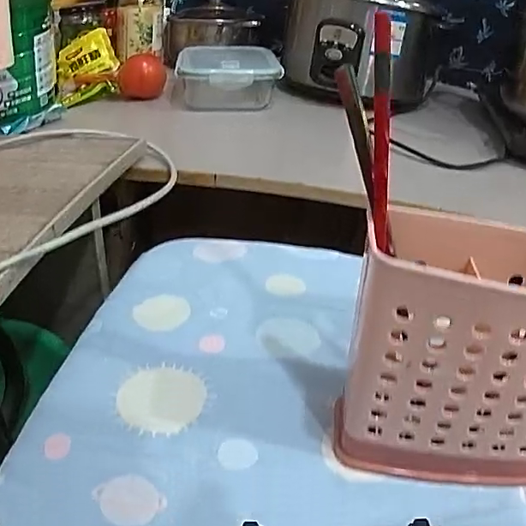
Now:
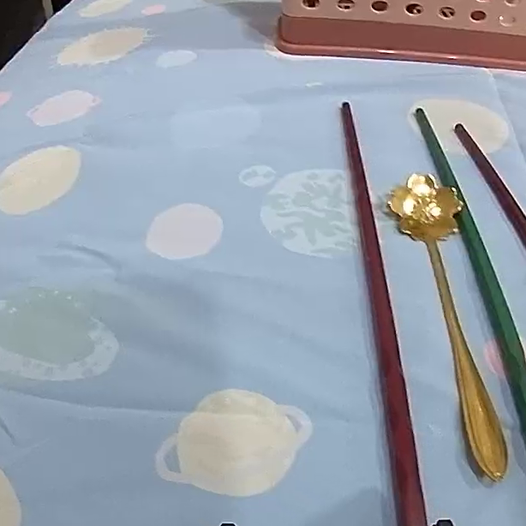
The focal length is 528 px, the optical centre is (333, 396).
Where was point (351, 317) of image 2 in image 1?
out of view
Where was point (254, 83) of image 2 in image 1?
[313, 518]
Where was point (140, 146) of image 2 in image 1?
out of view
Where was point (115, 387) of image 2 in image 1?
out of view
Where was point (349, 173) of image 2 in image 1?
out of view
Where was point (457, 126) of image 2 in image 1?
out of view
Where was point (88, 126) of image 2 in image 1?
out of view
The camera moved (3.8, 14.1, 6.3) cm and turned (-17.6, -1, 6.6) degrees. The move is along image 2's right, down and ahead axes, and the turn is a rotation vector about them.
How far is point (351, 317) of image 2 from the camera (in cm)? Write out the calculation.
In image 1: out of view, so can't triangulate
Depth ≈ 17.4 cm
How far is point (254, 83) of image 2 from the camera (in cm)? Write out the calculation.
In image 1: (313, 518)
Lens distortion: too large to triangulate
Depth ≈ 23.8 cm
